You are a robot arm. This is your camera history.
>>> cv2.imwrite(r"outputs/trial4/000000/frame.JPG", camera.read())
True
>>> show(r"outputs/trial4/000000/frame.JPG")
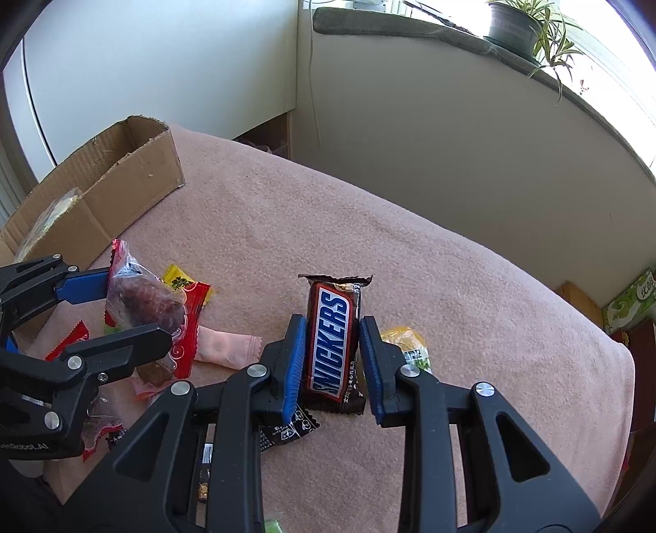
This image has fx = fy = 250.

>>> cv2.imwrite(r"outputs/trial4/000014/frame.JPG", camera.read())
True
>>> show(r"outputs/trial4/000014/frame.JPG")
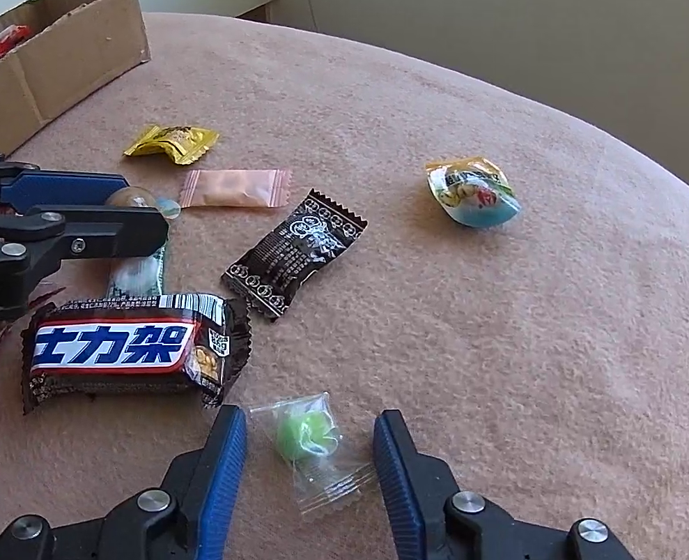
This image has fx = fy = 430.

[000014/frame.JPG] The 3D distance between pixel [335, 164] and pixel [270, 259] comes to 7 centimeters.
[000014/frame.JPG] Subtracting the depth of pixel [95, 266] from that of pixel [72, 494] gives -5 centimeters.
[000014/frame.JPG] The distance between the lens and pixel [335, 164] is 19 centimeters.
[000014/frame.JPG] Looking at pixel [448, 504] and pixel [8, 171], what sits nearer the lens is pixel [448, 504].
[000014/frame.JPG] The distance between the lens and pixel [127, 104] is 22 centimeters.
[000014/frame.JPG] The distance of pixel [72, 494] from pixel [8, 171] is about 13 centimeters.
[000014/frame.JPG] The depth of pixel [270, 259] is 15 centimeters.
